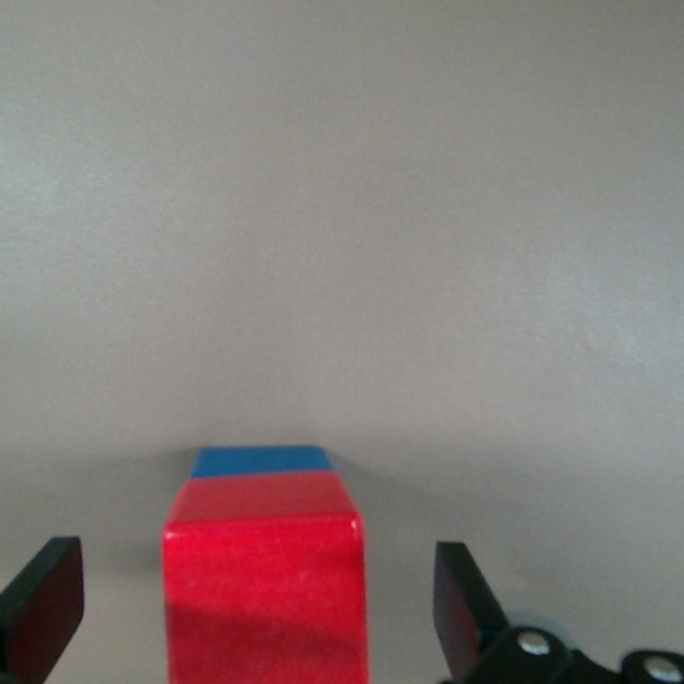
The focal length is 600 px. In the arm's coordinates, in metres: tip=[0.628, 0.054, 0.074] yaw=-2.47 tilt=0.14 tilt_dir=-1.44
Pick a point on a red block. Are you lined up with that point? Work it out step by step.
Red block: at (266, 599)
Spot straight below the gripper: (264, 556)
Gap right in the picture ≈ 0.000 m
Gap up in the picture ≈ -0.005 m
Picture right, in the arm's axes = (cos(yaw), sin(yaw)) = (cos(-2.47), sin(-2.47)) = (-0.783, -0.622)
Picture up, in the arm's axes = (-sin(yaw), cos(yaw)) = (0.622, -0.783)
Move = gap right × picture right + gap up × picture up = 0.000 × (-0.783, -0.622) + (-0.005) × (0.622, -0.783) = (-0.003, 0.004) m
Target = tip + move = (0.628, 0.054) + (-0.003, 0.004) = (0.625, 0.058) m
Distance to move = √((-0.003)² + 0.004²) = 0.005 m
Lined up (within 0.02 m)? 0.005 < 0.02, so yes
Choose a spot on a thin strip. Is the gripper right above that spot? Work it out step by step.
Thin strip: at (260, 461)
Spot straight below the gripper: (264, 556)
Gap right in the picture ≈ 0.000 m
Gap up in the picture ≈ 0.016 m
Picture right, in the arm's axes = (cos(yaw), sin(yaw)) = (cos(-2.47), sin(-2.47)) = (-0.783, -0.622)
Picture up, in the arm's axes = (-sin(yaw), cos(yaw)) = (0.622, -0.783)
Move = gap right × picture right + gap up × picture up = 0.000 × (-0.783, -0.622) + 0.016 × (0.622, -0.783) = (0.010, -0.013) m
Target = tip + move = (0.628, 0.054) + (0.010, -0.013) = (0.638, 0.041) m
Distance to move = √(0.010² + (-0.013)²) = 0.016 m
Lined up (within 0.02 m)? 0.016 < 0.02, so yes
